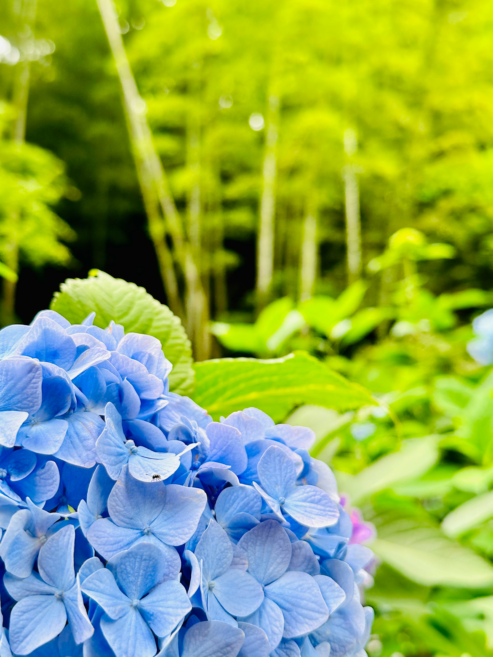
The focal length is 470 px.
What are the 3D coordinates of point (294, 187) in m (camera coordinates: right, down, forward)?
(0.43, -1.27, 4.25)

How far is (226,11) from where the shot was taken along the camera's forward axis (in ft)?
11.4

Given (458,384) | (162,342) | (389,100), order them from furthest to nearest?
(389,100) → (458,384) → (162,342)

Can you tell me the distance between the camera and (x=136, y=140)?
3.44m

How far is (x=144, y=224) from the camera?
229 inches

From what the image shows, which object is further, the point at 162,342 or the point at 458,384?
the point at 458,384

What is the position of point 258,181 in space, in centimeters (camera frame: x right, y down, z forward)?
(10, -126, 402)

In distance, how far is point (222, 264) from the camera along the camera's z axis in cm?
467

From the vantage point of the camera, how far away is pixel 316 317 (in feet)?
1.93

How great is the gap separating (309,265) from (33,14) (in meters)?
3.03

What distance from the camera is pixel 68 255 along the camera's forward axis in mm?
3908

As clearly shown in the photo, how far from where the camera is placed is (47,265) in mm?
5281

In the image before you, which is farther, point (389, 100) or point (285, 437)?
point (389, 100)

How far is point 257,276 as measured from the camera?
15.7ft

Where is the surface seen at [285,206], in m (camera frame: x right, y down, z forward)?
(0.41, -1.28, 4.95)

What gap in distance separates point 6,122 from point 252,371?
398cm

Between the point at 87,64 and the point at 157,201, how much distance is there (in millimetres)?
1782

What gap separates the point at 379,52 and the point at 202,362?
151 inches

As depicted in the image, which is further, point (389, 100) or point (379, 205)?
point (379, 205)

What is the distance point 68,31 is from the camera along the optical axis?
4652mm

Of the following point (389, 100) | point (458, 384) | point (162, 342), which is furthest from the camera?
point (389, 100)

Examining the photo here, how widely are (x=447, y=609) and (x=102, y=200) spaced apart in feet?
18.4

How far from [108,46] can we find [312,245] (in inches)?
126
